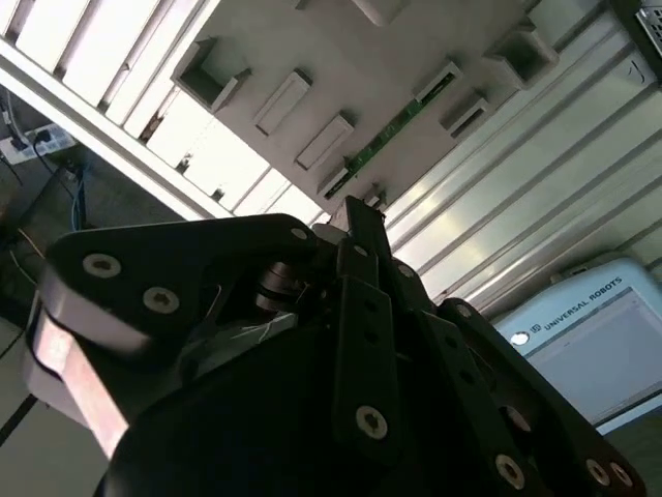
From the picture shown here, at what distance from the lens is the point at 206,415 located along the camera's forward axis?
0.063m

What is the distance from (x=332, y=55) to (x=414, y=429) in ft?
0.968

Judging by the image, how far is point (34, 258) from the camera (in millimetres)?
1381

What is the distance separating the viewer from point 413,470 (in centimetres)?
6.9

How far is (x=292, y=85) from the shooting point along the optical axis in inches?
12.42

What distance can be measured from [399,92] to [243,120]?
0.129 meters

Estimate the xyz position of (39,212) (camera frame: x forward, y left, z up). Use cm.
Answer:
(129.0, 92.2, 10.4)

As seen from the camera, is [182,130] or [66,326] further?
[182,130]

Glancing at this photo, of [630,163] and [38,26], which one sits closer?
[38,26]

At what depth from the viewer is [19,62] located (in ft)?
1.082

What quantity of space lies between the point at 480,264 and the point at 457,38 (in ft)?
0.692

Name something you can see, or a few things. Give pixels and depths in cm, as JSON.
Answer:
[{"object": "grey tray", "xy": [310, 62], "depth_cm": 31.5}]

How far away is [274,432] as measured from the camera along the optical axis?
0.065 meters

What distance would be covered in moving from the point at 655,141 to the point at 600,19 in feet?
0.384

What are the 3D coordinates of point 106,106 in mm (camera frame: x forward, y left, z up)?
(348, 191, 119)

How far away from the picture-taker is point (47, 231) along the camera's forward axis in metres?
1.324

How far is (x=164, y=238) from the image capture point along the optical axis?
0.293 feet

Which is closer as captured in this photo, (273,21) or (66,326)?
(66,326)
